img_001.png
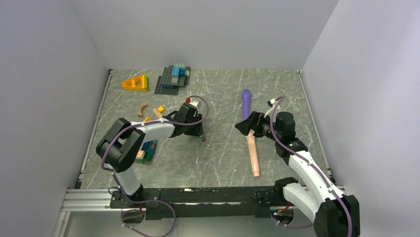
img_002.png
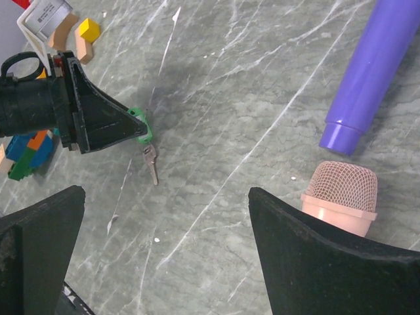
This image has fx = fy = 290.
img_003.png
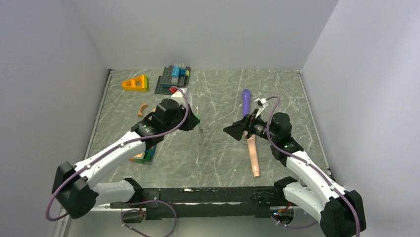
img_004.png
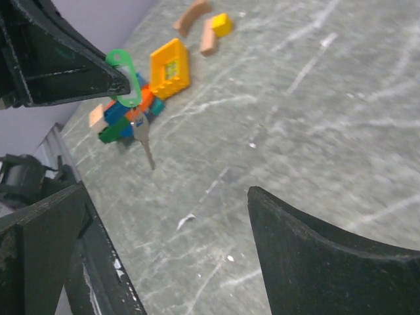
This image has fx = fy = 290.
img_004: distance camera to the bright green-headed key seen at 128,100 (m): 0.244
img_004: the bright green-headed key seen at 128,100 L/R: left
